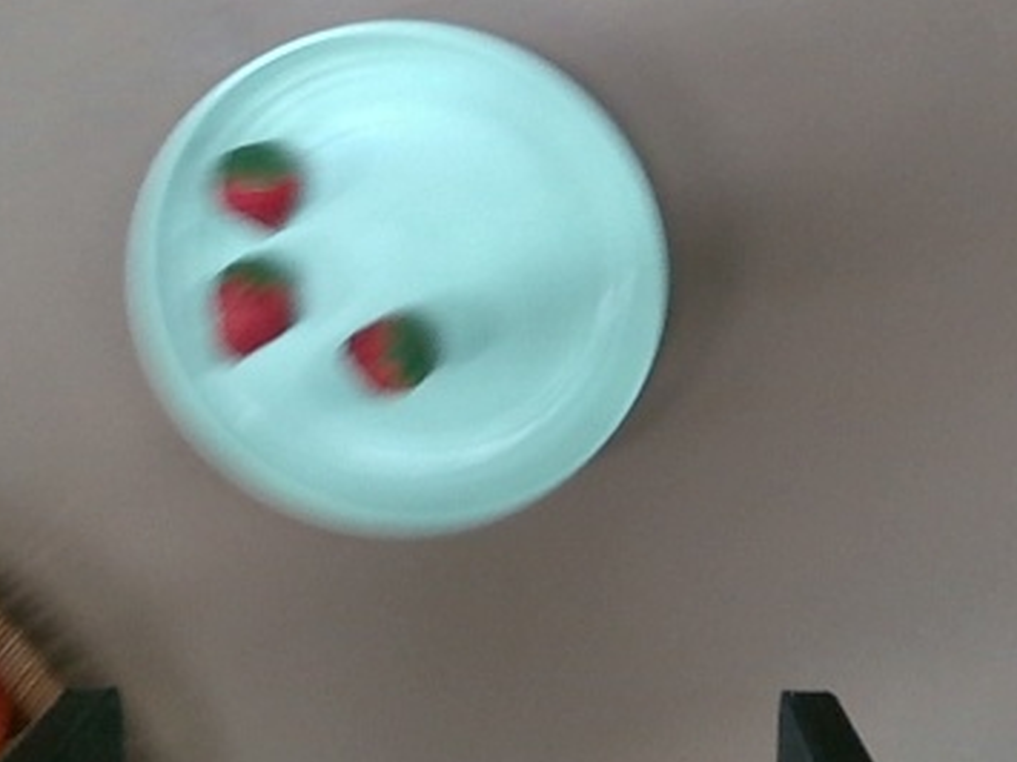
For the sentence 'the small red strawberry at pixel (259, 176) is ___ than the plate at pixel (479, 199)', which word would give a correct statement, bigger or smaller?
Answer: Smaller.
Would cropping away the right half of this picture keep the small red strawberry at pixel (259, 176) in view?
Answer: Yes.
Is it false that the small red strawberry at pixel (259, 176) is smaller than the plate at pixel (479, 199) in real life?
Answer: No.
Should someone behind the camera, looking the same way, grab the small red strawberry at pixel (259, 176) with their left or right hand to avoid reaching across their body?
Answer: Left.
